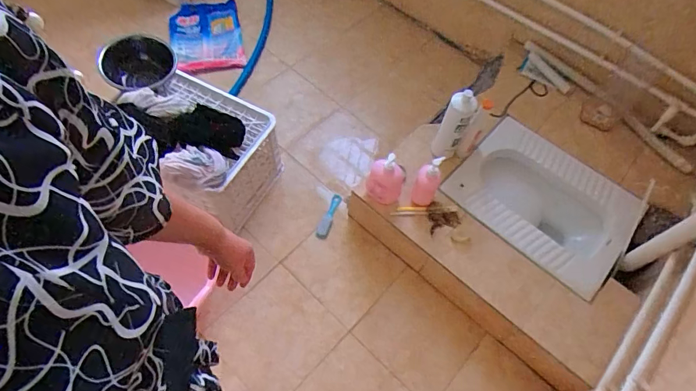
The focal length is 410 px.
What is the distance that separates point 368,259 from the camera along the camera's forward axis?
134.2 cm

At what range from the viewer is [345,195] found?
146.6cm

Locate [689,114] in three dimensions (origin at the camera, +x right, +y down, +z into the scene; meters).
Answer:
(1.111, -0.262, 1.340)

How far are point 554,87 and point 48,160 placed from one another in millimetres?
1610

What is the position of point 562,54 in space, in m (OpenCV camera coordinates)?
(0.784, -0.516, 1.508)

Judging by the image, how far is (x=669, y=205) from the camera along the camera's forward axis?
1.22 meters

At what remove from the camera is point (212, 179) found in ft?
3.67

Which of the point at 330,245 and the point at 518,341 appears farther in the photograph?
the point at 330,245

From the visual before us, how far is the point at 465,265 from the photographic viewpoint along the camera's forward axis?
3.898 feet

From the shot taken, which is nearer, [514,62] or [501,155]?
[501,155]

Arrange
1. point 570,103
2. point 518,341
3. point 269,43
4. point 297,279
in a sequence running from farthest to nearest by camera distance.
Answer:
point 269,43 > point 570,103 > point 297,279 > point 518,341

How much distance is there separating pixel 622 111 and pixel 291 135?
46.90 inches

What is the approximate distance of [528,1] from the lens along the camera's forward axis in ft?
4.89

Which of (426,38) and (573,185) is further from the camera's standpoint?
(426,38)

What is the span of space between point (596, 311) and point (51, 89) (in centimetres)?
126.5

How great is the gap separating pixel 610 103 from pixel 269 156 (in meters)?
1.21

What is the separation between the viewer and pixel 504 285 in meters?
1.16

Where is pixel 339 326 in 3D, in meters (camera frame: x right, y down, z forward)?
(-0.026, 0.399, 1.253)

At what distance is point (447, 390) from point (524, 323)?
283 millimetres

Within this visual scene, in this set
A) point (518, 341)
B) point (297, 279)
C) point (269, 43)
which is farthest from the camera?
point (269, 43)

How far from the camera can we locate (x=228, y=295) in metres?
1.28

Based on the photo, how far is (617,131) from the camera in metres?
1.45

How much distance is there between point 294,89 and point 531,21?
38.20 inches
